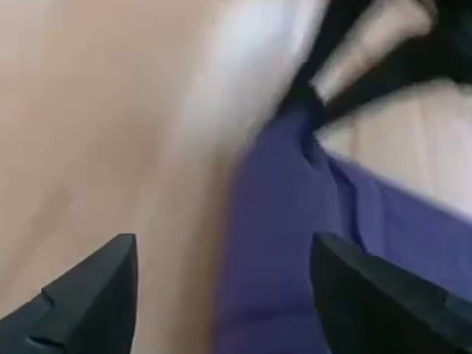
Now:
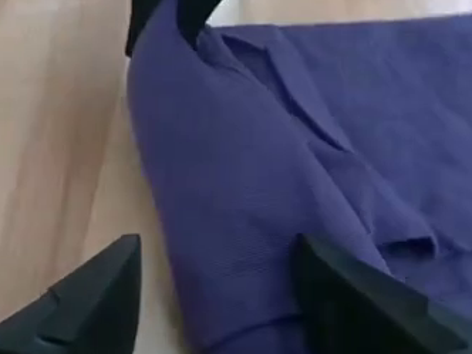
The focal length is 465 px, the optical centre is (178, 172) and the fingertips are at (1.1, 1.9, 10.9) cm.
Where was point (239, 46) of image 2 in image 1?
[338, 172]
